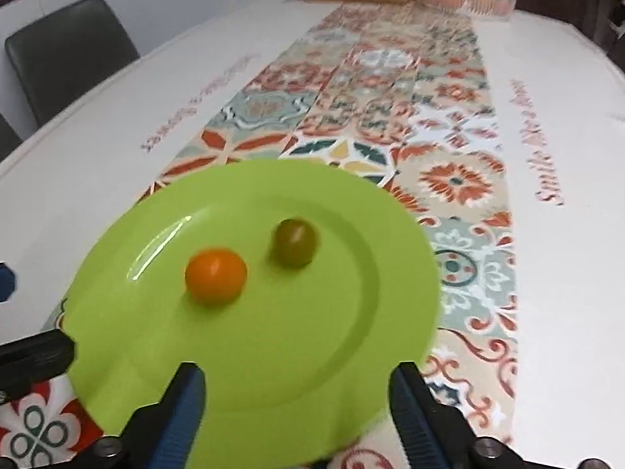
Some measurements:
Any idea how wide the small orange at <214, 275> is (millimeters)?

Looks like 35 millimeters.

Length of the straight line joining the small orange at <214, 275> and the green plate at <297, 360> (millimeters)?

Around 63 millimeters.

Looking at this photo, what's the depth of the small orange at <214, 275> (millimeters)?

I'd say 211 millimeters.

